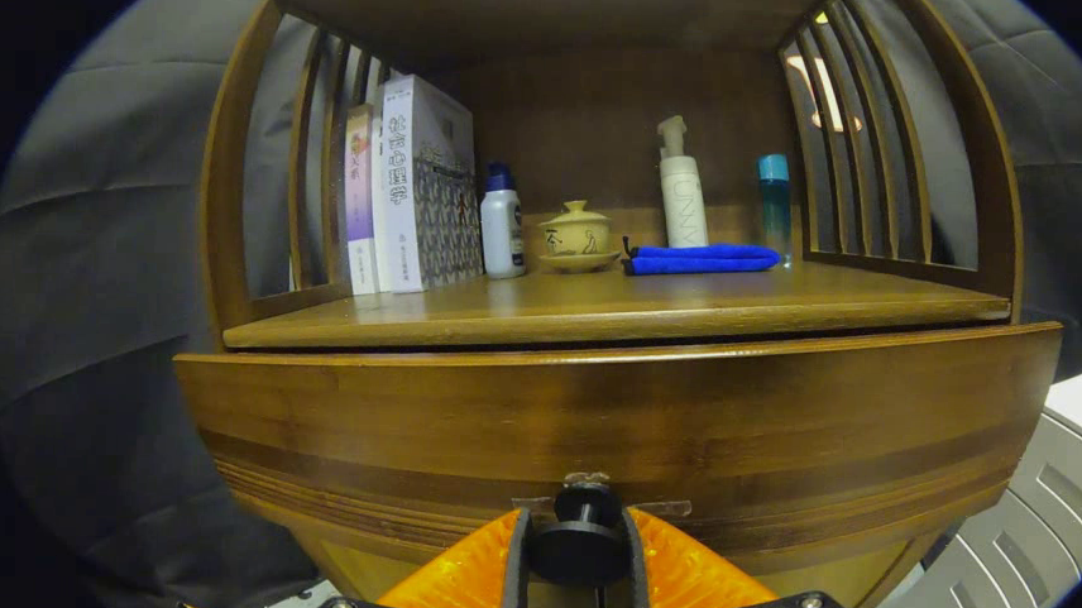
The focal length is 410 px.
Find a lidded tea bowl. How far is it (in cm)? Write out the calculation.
Location: (577, 235)
Endpoints: (542, 238), (612, 235)
Apparent size = √((612 − 542)² + (238 − 235)²) = 70 px
Physical size ≈ 7.1 cm
Depth = focal length × physical size ÷ apparent size = 410 × 7.1 ÷ 70 = 41.6 cm
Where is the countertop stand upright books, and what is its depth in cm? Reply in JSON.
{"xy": [410, 185], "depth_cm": 32.4}
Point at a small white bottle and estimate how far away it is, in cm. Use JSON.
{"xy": [503, 223], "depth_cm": 39.3}
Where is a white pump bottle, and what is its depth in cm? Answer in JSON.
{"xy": [683, 191], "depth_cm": 41.0}
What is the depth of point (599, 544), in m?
0.125
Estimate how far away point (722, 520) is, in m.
0.168
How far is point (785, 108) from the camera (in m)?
0.424
